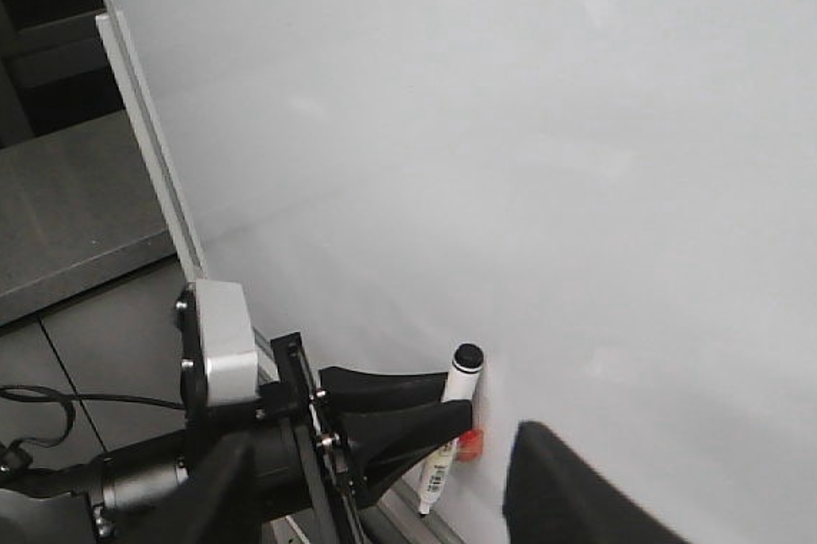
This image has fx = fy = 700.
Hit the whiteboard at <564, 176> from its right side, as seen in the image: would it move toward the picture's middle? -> yes
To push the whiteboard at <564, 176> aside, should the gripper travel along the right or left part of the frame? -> right
